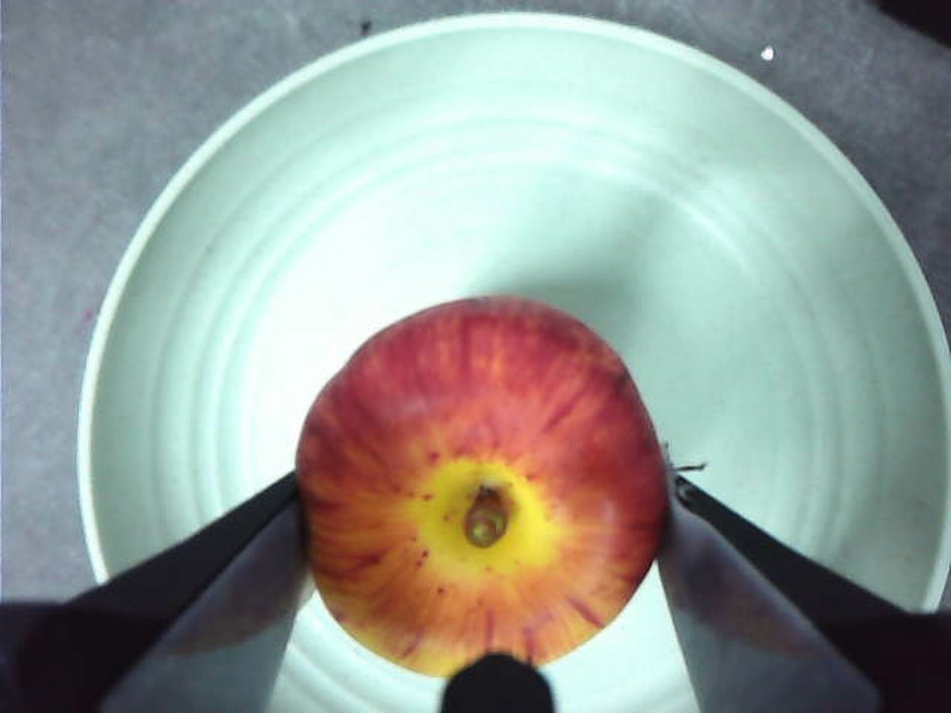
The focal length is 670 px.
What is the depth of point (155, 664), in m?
0.074
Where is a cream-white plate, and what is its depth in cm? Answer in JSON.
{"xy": [586, 167], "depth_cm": 17.1}
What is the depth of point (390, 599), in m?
0.108
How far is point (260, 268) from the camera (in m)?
0.173
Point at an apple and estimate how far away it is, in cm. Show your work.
Pixel: (480, 456)
Endpoints: (303, 507), (664, 461)
Span in pixels = sqrt((664 - 303)**2 + (507 - 461)**2) = 364 px
Real span ~ 6.1 cm
Depth = focal length * real span / span in pixels = 670 * 6.1 / 364 = 11.2 cm
